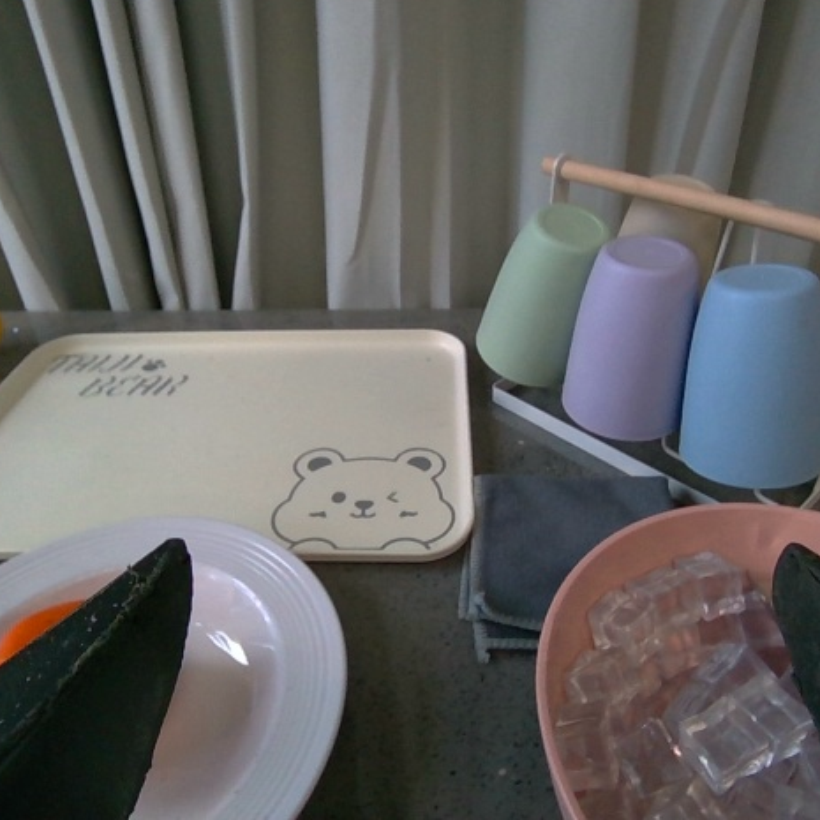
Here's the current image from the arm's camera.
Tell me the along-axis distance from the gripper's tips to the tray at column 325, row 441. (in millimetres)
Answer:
356 mm.
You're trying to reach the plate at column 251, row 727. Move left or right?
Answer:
Left.
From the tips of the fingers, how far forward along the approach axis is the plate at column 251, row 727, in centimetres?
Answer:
12.7 cm.
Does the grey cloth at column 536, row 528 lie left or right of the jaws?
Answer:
Right.
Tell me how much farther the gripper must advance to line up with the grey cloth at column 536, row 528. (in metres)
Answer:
0.250 m.
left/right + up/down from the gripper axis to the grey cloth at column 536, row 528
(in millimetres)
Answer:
58 mm right, 203 mm down.
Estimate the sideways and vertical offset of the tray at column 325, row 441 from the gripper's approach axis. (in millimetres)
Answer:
82 mm left, 211 mm down.
